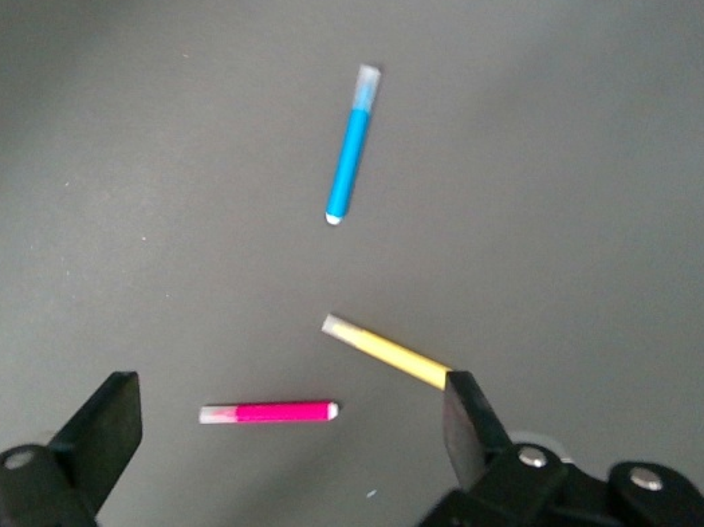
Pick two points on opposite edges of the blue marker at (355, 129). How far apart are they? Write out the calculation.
True size ~ 13.6 cm
Edges: (333, 224), (371, 67)
Size in the image = sqrt((371 - 333)**2 + (224 - 67)**2) = 162 px
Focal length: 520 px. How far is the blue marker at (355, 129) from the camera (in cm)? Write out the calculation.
Distance = focal length * true size / size in the image = 520 * 13.6 / 162 = 43.7 cm
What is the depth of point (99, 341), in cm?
49.9
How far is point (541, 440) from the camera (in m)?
0.496
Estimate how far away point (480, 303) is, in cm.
46.6
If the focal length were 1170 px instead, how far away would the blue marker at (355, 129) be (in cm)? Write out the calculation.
Distance = focal length * true size / size in the image = 1170 * 13.6 / 162 = 98.2 cm
